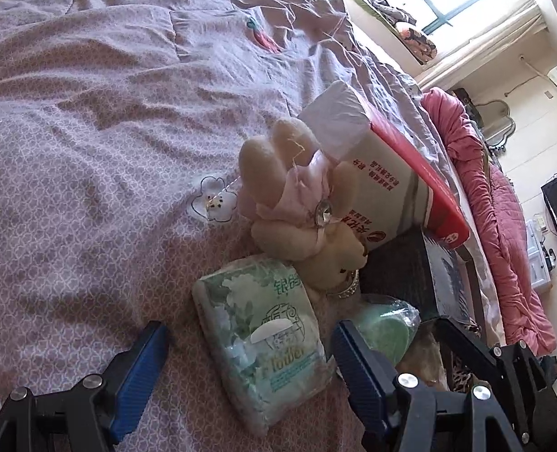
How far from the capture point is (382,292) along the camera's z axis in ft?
0.665

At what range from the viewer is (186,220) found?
0.418 ft

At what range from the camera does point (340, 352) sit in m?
0.102

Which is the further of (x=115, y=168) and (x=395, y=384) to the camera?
(x=115, y=168)

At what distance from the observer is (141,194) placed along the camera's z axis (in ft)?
0.378

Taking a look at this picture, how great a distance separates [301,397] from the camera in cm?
11.3

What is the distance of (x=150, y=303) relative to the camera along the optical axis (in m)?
0.102

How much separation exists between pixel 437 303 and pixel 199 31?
31.5 cm

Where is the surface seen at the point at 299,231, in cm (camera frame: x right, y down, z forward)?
(1.0, 0.3, 13.6)

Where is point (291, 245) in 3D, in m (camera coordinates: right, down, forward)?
(0.006, 0.009, 0.134)

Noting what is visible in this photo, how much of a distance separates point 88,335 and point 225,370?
0.057 metres

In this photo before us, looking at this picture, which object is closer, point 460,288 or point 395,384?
point 395,384

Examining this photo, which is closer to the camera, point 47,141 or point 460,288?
point 47,141

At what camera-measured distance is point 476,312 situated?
36.2cm

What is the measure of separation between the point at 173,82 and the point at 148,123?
0.150 feet

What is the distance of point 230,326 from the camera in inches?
4.18

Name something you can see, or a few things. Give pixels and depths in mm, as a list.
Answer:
- plush bunny [301, 207]: 129 mm
- bedspread [52, 162]: 91 mm
- red box [387, 189]: 169 mm
- tissue pack [262, 342]: 111 mm

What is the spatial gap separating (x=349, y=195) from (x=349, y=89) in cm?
7.5
